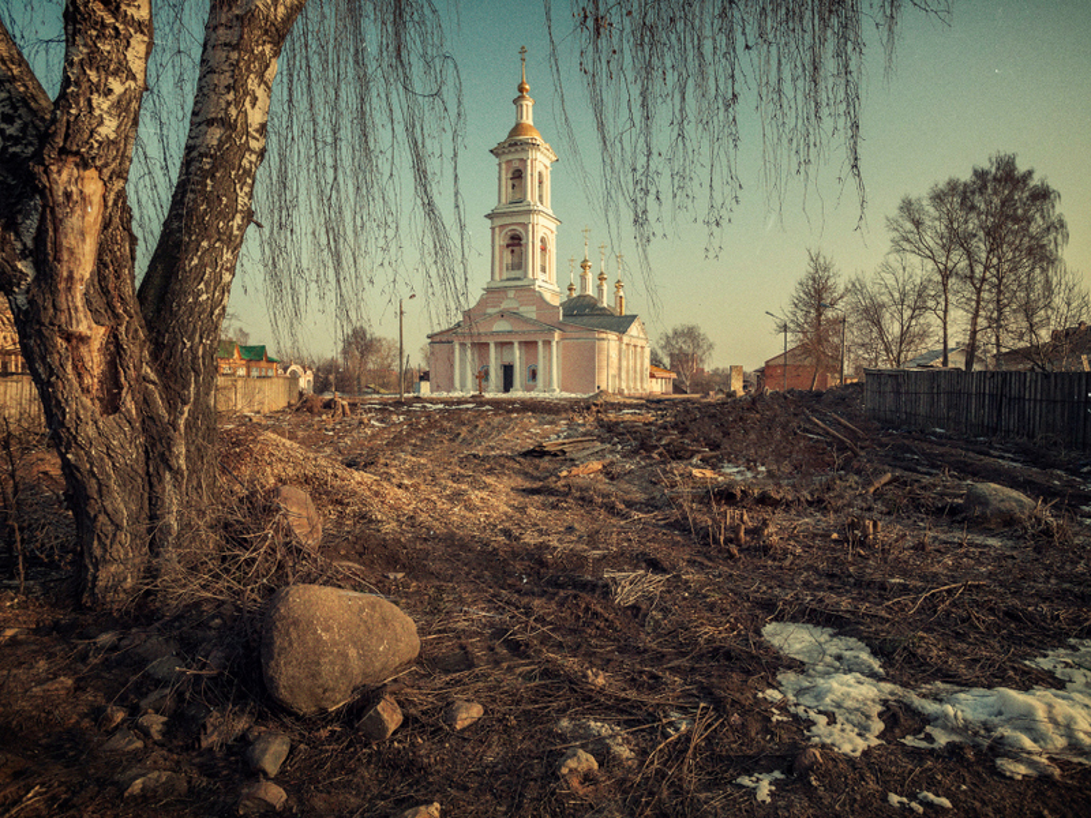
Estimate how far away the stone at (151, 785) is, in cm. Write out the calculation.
Opposite edges: (127, 787), (187, 790)
True span ≈ 22.3 cm
Span in the image = √((187 − 127)² + (790 − 787)²) = 60 px
Focal length ≈ 580 px
Depth = focal length × true span ÷ span in the image = 580 × 22.3 ÷ 60 = 215.6 cm
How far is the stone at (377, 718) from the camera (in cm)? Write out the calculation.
Opposite edges: (397, 704), (365, 737)
True span ≈ 19.9 cm
Span in the image = √((397 − 365)² + (737 − 704)²) = 46 px
Depth = focal length × true span ÷ span in the image = 580 × 19.9 ÷ 46 = 250.9 cm
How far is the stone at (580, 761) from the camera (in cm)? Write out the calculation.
Opposite edges: (558, 765), (598, 765)
True span ≈ 15.6 cm
Span in the image = 598 − 558 = 40 px
Depth = focal length × true span ÷ span in the image = 580 × 15.6 ÷ 40 = 226.2 cm
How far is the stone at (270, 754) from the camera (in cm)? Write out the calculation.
Opposite edges: (278, 732), (255, 771)
True span ≈ 18.0 cm
Span in the image = √((278 − 255)² + (771 − 732)²) = 45 px
Depth = focal length × true span ÷ span in the image = 580 × 18.0 ÷ 45 = 232.0 cm
